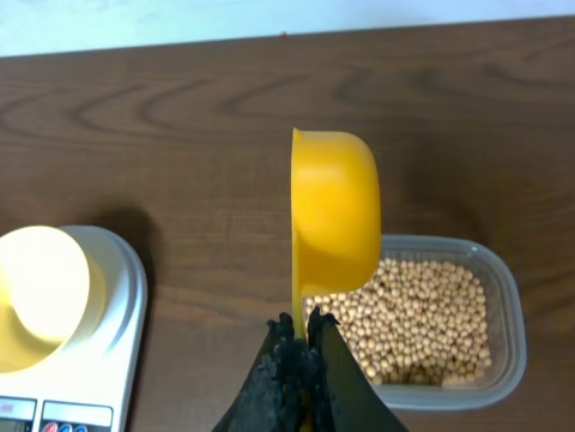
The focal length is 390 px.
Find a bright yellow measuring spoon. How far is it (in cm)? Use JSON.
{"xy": [336, 186], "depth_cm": 10.5}
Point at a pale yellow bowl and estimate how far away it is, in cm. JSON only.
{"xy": [29, 299], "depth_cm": 35.3}
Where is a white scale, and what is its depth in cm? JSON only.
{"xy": [67, 396], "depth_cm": 33.6}
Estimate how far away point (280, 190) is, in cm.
40.7
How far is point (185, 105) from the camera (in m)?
0.465
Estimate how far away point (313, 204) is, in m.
0.104
